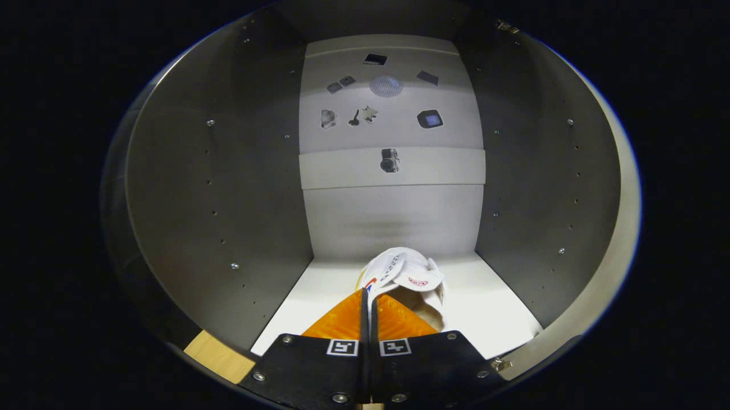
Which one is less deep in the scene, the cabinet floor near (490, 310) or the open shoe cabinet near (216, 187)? Looks like the open shoe cabinet.
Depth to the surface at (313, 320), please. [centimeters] About 19 centimeters.
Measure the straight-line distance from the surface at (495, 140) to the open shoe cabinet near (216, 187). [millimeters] It's about 379 millimeters.
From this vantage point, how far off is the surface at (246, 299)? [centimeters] 15 centimeters or so.
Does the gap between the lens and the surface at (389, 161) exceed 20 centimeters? Yep
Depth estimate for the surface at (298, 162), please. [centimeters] Maybe 30 centimeters.
